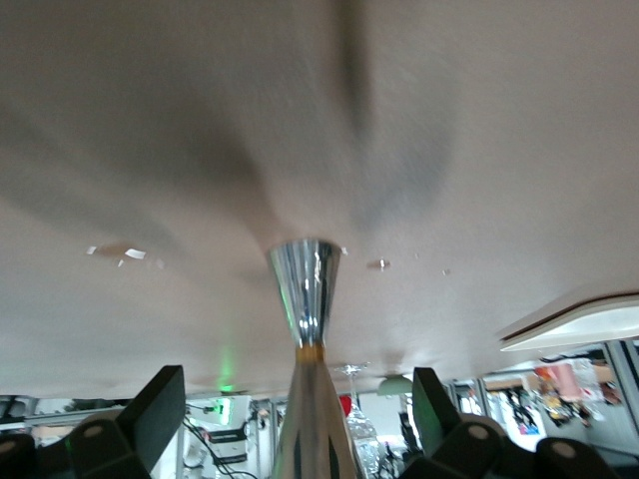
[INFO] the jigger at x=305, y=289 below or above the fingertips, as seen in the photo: above
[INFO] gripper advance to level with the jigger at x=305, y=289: 0.031 metres
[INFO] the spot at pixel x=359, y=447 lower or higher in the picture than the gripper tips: lower
